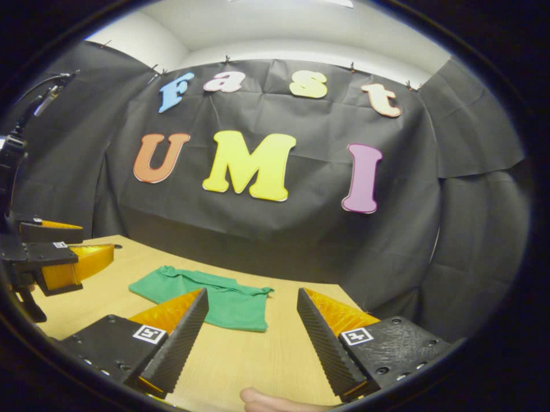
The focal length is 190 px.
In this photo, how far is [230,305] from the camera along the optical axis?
16.66 inches

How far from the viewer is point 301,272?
70.8 centimetres

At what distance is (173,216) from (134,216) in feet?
0.82

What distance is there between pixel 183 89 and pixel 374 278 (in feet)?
5.03

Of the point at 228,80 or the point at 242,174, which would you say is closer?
the point at 242,174

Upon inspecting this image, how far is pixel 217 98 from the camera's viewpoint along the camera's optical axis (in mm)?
776

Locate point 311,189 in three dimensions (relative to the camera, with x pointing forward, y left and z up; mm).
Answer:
(690, -140, 71)

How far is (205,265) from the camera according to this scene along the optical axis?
0.70 meters

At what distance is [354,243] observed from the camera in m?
0.67

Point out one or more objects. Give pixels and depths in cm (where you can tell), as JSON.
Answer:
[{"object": "shirt", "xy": [213, 297], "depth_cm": 44.4}, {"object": "table", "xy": [243, 360]}]

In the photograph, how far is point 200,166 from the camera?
73.1cm

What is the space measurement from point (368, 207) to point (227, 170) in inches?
23.08

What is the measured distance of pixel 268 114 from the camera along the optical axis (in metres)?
0.76

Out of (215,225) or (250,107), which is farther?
(250,107)

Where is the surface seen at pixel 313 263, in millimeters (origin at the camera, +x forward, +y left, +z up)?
(700, -161, -261)

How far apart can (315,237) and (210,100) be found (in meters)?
0.92

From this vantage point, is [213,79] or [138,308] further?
[213,79]

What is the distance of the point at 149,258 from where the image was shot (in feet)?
1.94
